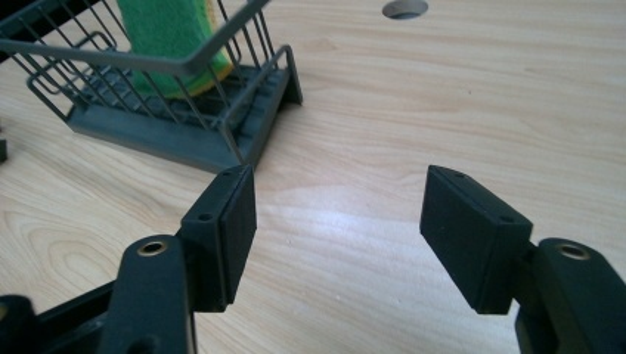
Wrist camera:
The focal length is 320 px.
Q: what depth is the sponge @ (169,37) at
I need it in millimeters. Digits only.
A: 212
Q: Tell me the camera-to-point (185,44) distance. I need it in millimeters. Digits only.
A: 207
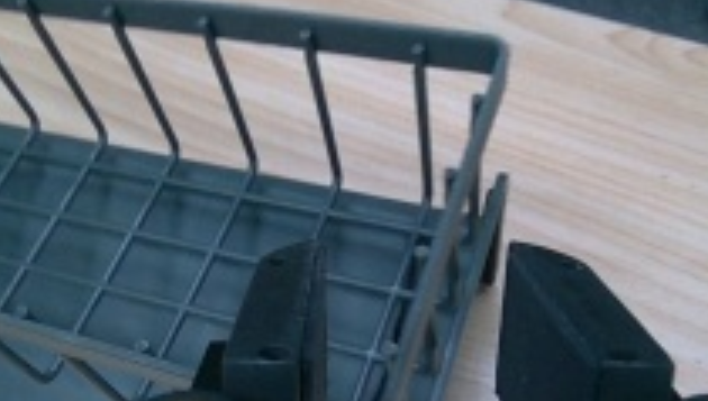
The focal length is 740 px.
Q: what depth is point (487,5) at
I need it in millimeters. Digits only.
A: 325
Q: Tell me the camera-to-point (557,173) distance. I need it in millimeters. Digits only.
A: 266
